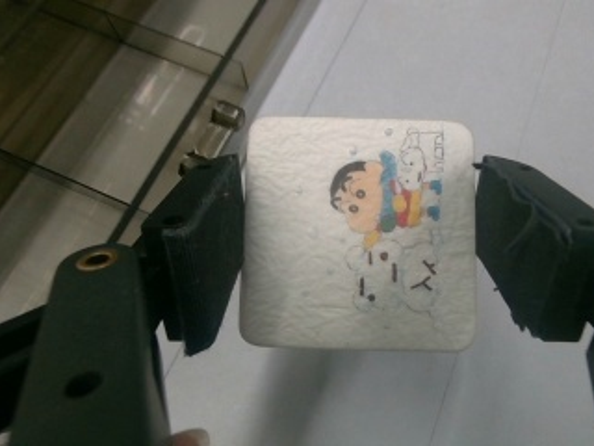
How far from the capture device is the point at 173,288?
0.238ft

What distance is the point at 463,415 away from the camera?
132 mm

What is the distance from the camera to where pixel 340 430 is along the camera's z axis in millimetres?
135

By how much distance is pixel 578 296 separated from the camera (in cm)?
6.7

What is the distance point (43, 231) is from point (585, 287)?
18.3cm

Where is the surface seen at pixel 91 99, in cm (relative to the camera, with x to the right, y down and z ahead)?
(-9.1, -5.6, 18.9)

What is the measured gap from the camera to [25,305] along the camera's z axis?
0.159 metres

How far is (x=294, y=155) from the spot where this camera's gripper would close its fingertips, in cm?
2.3

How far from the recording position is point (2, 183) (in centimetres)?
17.7

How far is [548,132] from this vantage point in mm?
166

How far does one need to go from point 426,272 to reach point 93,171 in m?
0.147

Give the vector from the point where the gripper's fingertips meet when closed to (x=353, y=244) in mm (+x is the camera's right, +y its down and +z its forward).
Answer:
(-2, 9, -17)

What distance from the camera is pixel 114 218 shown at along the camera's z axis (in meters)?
0.168

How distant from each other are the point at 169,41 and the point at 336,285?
159 millimetres

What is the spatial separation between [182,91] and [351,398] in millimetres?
147

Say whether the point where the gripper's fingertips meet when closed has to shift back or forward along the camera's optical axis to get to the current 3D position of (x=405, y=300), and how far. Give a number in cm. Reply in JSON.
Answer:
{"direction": "back", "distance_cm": 1.9}

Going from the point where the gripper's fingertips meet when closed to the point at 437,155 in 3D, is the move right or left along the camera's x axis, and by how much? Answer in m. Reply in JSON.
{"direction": "right", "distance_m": 0.018}

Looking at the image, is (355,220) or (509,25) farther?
(509,25)

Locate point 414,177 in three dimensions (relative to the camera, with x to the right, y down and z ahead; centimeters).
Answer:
(2.7, -1.0, 9.0)

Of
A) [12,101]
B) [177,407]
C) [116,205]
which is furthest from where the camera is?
[12,101]

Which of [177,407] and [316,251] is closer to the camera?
[316,251]

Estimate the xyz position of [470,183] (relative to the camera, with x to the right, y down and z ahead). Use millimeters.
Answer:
(40, -9, 90)

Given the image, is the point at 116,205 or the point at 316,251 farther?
the point at 116,205

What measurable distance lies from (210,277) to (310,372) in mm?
80

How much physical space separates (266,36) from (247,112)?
0.036m

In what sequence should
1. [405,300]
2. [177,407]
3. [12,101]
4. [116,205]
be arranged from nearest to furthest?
[405,300] < [177,407] < [116,205] < [12,101]

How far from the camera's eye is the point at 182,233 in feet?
0.225
